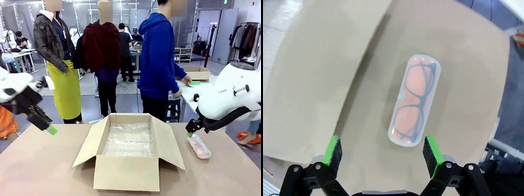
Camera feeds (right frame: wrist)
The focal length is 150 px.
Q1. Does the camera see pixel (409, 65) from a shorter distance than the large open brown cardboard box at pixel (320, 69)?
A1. no

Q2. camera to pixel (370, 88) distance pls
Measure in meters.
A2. approximately 0.264 m

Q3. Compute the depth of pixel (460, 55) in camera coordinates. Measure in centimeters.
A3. approximately 27.5 cm

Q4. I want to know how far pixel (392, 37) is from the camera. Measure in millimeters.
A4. approximately 261 mm

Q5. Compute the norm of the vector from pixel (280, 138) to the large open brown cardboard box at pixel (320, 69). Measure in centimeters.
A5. approximately 13.1 cm

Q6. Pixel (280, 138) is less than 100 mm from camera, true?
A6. no

